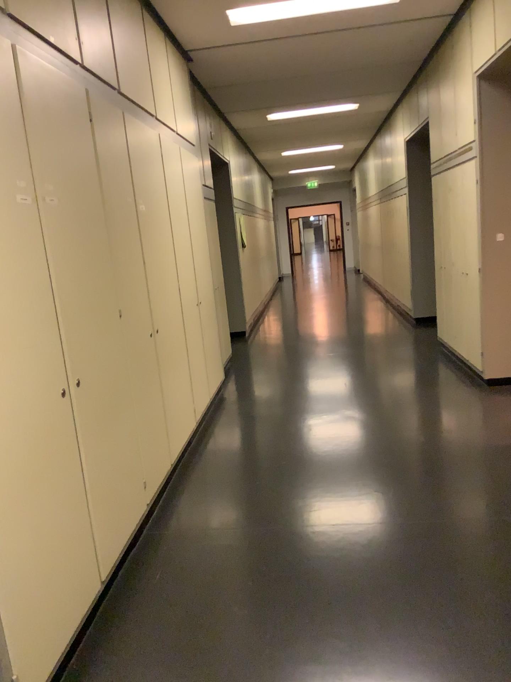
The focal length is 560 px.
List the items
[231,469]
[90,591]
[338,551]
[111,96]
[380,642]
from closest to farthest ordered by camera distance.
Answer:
[380,642]
[90,591]
[338,551]
[111,96]
[231,469]

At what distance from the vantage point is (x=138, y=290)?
2.97 m

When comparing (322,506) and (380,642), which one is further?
(322,506)

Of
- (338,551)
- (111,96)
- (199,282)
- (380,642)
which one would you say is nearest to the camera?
(380,642)

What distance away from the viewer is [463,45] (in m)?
4.41

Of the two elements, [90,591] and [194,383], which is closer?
[90,591]

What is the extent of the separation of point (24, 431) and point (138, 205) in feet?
5.64

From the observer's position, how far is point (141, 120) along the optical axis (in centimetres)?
334

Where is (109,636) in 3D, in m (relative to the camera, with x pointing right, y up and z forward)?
(-0.54, -1.14, 2.11)

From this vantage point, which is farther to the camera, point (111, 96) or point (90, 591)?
point (111, 96)

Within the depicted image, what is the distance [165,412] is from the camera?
131 inches

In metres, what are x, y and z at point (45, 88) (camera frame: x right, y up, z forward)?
(-0.78, 0.92, 2.10)

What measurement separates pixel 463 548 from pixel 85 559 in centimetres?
157

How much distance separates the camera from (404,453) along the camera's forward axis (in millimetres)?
3494

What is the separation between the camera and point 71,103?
2.33 meters

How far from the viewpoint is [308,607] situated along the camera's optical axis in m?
2.17

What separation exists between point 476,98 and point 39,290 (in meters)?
3.67

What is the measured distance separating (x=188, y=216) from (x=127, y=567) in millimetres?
2770

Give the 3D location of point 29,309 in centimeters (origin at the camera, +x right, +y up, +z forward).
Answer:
(-73, 8, 183)

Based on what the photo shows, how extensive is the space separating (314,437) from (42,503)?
238 centimetres

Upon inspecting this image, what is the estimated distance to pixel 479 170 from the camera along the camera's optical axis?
4238mm

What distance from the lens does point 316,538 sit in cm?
264

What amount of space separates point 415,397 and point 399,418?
0.49m
